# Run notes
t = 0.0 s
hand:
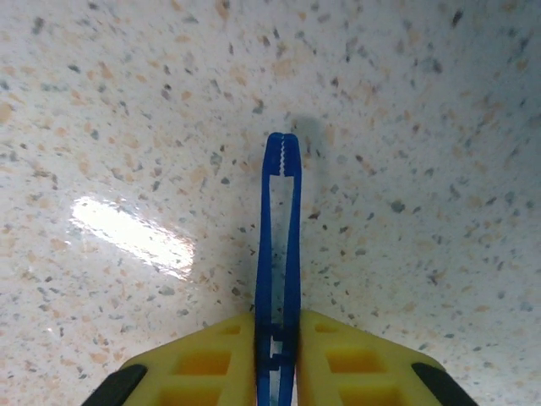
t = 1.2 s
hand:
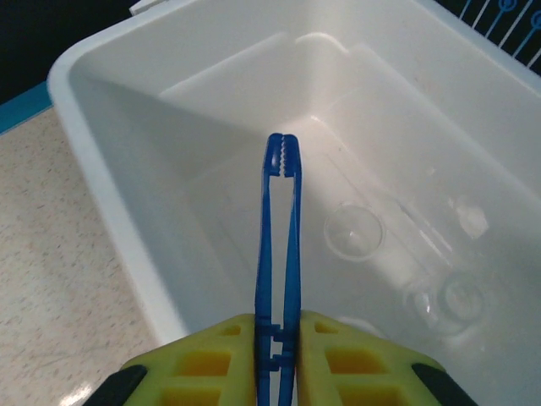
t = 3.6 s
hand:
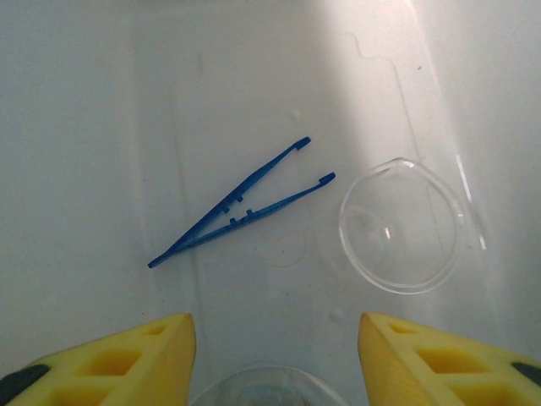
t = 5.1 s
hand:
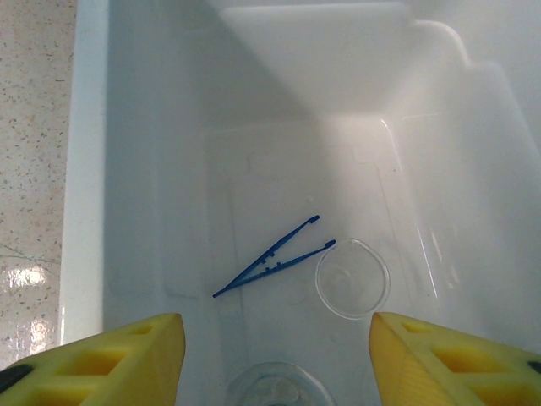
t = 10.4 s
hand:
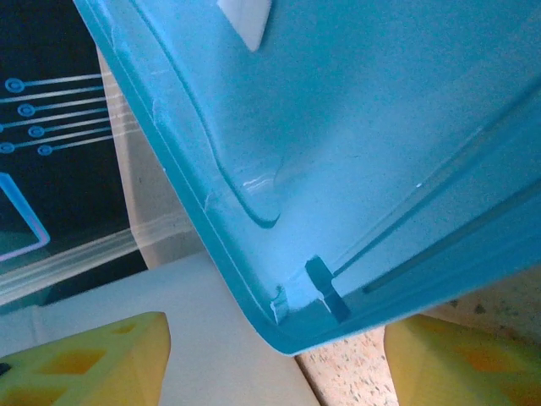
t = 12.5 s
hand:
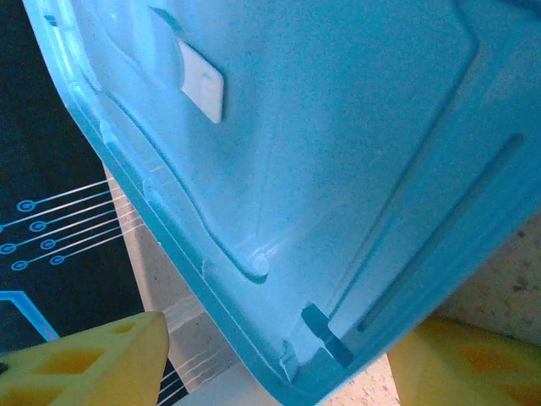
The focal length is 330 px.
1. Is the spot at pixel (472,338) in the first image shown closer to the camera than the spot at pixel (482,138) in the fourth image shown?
Yes
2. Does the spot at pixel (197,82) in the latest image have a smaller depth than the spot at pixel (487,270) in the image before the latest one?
No
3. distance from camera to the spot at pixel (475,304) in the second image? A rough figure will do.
29 cm
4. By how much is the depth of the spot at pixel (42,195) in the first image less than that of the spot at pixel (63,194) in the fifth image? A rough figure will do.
46 cm
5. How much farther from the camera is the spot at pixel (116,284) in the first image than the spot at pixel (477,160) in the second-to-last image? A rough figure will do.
3 cm
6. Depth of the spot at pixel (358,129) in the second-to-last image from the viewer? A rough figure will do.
9 cm
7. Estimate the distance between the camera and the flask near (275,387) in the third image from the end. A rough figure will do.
24 cm
